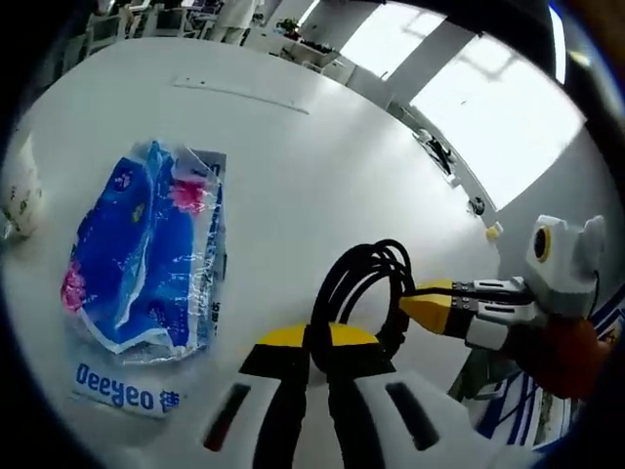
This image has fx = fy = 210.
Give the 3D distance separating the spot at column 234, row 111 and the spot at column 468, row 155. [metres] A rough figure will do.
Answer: roughly 2.46 m
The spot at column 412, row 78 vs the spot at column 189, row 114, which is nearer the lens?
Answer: The spot at column 189, row 114 is closer to the camera.
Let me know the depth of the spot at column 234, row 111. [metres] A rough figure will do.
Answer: About 0.26 m from the camera.
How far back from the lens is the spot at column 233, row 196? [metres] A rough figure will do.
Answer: I'd estimate 0.18 m.
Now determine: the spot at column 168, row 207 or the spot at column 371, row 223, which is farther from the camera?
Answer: That's the spot at column 371, row 223.
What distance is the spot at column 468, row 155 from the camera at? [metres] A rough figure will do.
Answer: Approximately 1.75 m.
